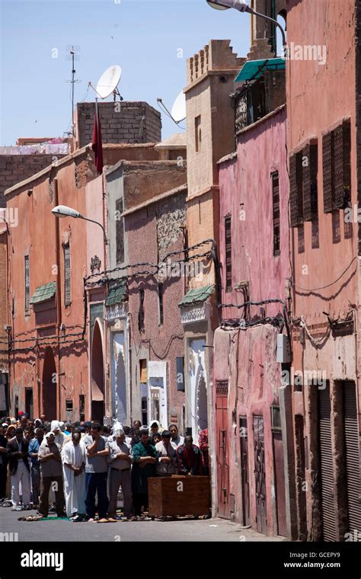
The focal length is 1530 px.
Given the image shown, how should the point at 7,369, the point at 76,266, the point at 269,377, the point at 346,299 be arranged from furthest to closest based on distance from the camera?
the point at 7,369 → the point at 76,266 → the point at 269,377 → the point at 346,299

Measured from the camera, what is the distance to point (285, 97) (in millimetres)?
23891

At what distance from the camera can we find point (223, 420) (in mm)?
25406

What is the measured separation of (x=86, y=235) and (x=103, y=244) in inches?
88.2

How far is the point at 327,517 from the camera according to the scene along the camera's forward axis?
768 inches

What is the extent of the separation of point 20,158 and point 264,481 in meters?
32.9

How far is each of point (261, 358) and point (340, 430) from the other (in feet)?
15.2

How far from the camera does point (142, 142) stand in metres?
42.9

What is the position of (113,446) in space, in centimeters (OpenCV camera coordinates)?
(-107, 252, 2452)

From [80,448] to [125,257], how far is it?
8.86 meters

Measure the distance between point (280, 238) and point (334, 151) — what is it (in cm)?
387

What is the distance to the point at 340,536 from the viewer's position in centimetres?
1845

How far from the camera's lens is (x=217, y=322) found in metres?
26.5

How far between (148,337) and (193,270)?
4125mm

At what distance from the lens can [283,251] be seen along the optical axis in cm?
2198

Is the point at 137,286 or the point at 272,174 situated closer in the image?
the point at 272,174

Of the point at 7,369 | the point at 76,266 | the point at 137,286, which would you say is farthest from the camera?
the point at 7,369

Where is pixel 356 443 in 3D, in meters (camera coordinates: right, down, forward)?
(2.05, 1.79, 17.81)

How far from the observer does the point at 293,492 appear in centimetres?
2080

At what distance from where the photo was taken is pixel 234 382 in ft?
81.1

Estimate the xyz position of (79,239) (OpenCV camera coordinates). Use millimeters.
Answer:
(-2577, -1274, 39031)

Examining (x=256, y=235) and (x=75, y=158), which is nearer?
(x=256, y=235)
